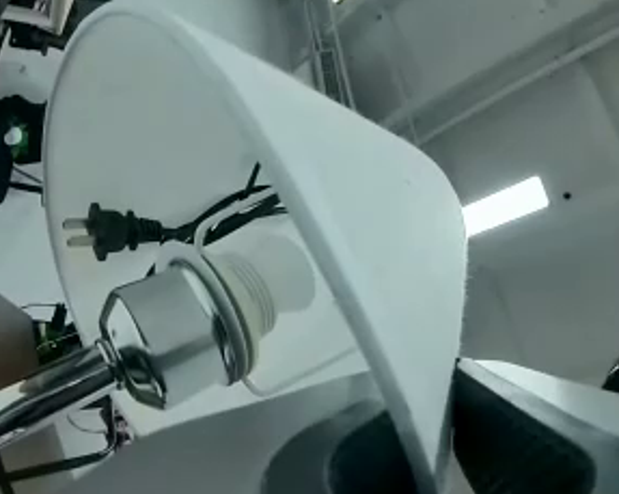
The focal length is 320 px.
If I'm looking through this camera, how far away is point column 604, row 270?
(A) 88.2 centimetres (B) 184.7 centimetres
B
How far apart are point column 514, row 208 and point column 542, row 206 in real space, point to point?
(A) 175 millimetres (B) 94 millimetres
A
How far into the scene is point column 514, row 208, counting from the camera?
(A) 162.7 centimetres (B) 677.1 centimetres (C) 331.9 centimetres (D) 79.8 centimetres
A
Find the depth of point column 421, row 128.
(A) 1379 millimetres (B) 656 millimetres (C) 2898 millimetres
C
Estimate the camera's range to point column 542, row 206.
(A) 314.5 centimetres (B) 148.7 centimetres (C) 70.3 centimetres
B
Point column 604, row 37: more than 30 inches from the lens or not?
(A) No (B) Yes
B
